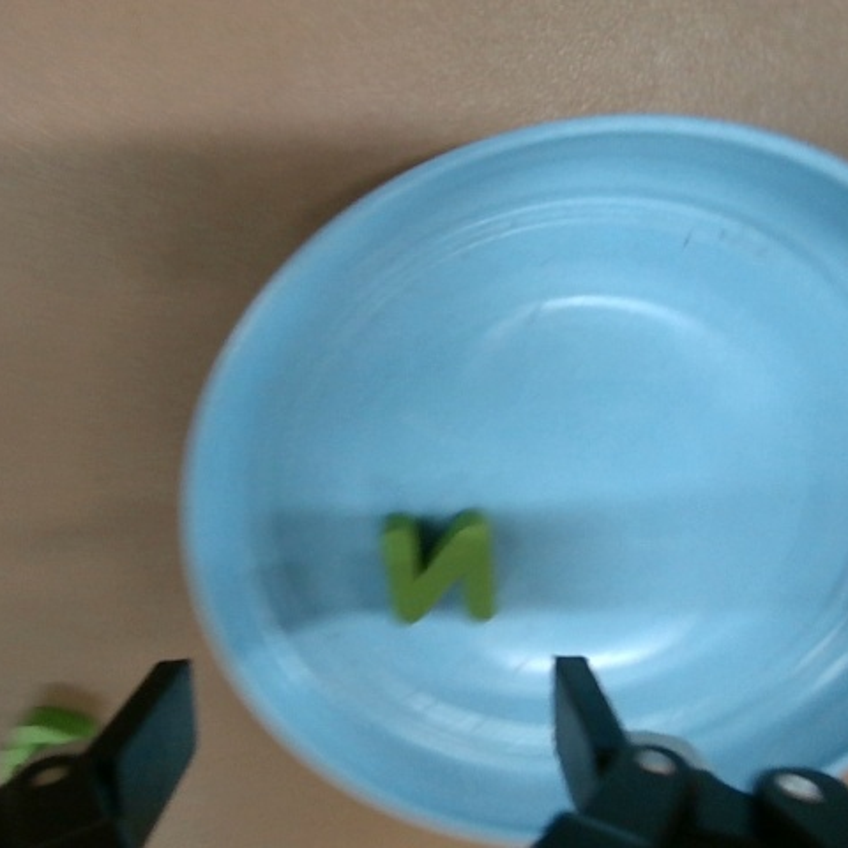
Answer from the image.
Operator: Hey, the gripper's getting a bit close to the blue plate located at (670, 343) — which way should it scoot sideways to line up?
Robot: right
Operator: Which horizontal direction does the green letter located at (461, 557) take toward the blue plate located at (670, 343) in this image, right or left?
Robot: right
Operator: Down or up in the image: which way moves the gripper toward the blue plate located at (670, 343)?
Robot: up
